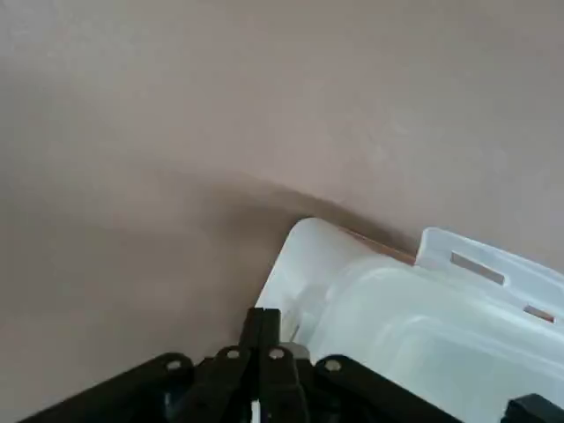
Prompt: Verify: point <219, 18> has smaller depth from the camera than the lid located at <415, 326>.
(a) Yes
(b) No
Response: (b)

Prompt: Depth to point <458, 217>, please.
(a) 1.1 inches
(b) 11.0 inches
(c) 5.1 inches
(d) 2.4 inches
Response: (b)

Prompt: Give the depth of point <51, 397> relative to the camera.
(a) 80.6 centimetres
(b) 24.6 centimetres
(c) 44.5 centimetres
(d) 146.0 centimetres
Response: (b)

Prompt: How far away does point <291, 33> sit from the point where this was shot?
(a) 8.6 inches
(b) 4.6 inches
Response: (a)

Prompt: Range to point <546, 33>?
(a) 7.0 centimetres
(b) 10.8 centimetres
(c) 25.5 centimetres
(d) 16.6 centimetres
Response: (c)

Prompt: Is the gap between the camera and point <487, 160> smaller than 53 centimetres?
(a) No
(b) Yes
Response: (b)

